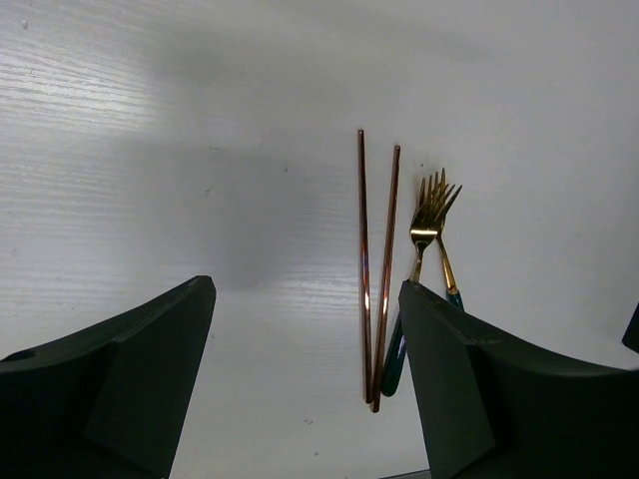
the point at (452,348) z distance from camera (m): 0.091
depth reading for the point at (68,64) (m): 0.194
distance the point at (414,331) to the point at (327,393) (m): 0.220
